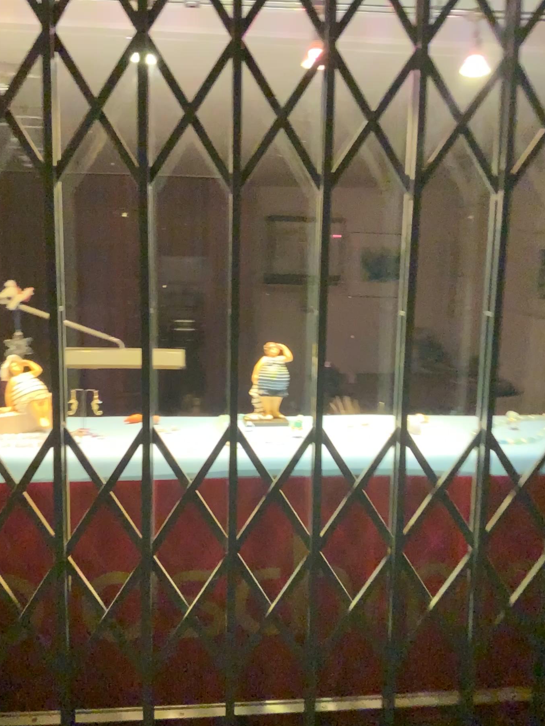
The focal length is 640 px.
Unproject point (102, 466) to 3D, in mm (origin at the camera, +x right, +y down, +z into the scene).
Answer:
(-303, 185, 1144)

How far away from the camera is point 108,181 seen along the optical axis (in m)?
3.98

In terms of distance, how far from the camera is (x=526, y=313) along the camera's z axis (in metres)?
3.86

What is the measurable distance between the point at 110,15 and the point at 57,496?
1.28 meters

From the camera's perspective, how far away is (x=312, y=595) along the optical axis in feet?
4.04

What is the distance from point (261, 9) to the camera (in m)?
1.71

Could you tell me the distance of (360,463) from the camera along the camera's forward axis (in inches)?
46.0

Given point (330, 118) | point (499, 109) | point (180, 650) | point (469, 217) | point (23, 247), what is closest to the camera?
point (330, 118)

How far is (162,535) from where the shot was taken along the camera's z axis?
46.8 inches

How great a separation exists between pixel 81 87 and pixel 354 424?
81 centimetres

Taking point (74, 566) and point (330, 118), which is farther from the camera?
point (74, 566)

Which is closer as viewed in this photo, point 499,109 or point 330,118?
point 330,118

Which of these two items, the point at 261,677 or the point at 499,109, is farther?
the point at 499,109

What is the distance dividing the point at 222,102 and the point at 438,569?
1866 mm

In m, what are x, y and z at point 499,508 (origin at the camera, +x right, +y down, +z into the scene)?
(0.42, 0.27, 1.20)

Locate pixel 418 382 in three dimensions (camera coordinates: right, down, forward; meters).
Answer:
(0.98, 0.13, 4.32)

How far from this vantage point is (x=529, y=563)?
1287 mm

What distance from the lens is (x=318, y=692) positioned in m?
1.27

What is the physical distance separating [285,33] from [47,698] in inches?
67.4

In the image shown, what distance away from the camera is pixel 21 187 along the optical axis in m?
4.01

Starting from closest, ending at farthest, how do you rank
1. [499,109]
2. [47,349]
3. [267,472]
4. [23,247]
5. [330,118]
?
[47,349]
[330,118]
[267,472]
[499,109]
[23,247]

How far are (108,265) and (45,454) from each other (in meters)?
3.15

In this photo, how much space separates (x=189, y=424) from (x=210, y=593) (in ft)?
1.08
